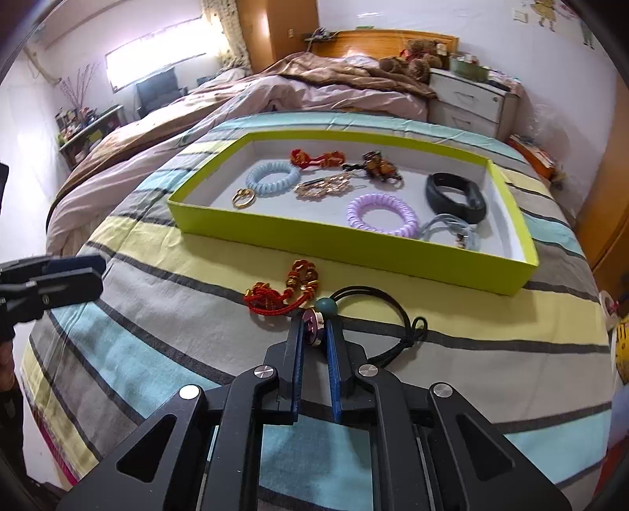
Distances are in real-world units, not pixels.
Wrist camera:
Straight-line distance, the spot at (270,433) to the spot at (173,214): 181 mm.
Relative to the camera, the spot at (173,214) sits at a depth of 181 mm.
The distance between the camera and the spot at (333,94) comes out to 763 mm.
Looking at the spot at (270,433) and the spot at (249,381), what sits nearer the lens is the spot at (249,381).
